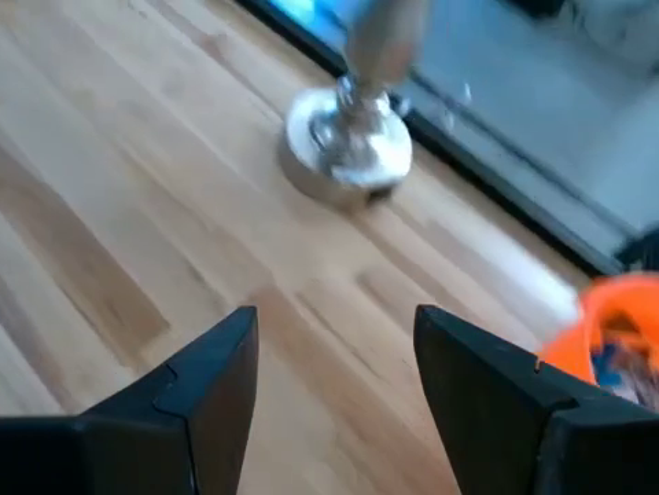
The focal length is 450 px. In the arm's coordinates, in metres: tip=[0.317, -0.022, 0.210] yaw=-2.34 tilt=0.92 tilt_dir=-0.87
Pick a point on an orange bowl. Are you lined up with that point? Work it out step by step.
Orange bowl: at (650, 343)
Where the gripper would land, going straight down: (277, 452)
Gap right in the picture ≈ 0.268 m
Gap up in the picture ≈ 0.070 m
Picture right, in the arm's axes = (cos(yaw), sin(yaw)) = (cos(-2.34), sin(-2.34)) = (-0.696, -0.718)
Picture up, in the arm's axes = (-sin(yaw), cos(yaw)) = (0.718, -0.696)
Move = gap right × picture right + gap up × picture up = 0.268 × (-0.696, -0.718) + 0.070 × (0.718, -0.696) = (-0.136, -0.241) m
Target = tip + move = (0.317, -0.022) + (-0.136, -0.241) = (0.181, -0.263) m
Distance to move = √((-0.136)² + (-0.241)²) = 0.277 m
Lined up (within 0.02 m)? 0.277 ≥ 0.02, so no
